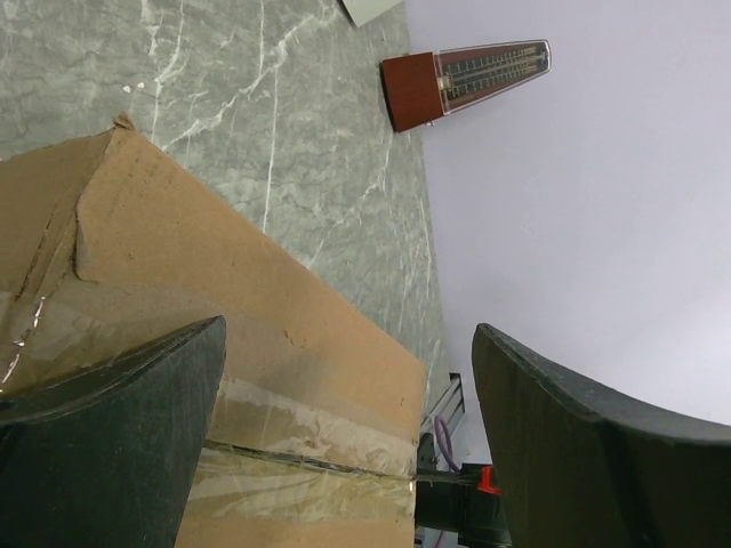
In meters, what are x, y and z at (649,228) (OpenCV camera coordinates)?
(0.405, -0.068, 0.629)

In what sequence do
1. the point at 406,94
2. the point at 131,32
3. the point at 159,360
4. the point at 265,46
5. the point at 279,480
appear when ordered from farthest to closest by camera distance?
the point at 406,94 → the point at 265,46 → the point at 131,32 → the point at 279,480 → the point at 159,360

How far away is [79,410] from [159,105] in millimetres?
237

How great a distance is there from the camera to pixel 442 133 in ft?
2.415

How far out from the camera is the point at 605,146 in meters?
0.639

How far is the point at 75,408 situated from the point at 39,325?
0.128 feet

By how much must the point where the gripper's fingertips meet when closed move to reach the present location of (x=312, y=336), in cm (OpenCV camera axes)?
(-1.8, 0.9, 5.5)

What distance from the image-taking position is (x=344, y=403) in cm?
22.6

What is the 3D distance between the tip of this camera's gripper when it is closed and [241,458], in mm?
61

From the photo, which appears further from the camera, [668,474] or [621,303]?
[621,303]

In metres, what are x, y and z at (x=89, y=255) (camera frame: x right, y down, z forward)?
(-0.070, -0.006, 0.113)

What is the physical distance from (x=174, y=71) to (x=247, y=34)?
0.093 meters

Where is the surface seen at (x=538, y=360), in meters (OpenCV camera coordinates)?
(0.041, 0.020, 0.106)

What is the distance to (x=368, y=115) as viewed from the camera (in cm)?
53.3

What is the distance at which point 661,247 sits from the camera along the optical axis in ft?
2.052

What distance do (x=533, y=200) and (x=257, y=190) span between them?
495 millimetres

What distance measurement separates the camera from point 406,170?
634 millimetres

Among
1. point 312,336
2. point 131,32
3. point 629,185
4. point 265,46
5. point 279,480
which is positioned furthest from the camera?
point 629,185

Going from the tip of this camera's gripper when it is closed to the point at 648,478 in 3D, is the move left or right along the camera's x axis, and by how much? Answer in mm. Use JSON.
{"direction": "right", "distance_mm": 42}

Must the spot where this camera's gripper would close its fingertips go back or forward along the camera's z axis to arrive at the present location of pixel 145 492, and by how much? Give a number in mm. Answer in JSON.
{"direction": "back", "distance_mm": 52}

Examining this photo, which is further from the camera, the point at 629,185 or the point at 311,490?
the point at 629,185

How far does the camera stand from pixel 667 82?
59.8cm

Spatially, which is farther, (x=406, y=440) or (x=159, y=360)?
(x=406, y=440)

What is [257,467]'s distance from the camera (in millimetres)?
167

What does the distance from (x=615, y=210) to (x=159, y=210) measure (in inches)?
26.42

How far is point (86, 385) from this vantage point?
0.088 m

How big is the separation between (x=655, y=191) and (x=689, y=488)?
2.278 ft
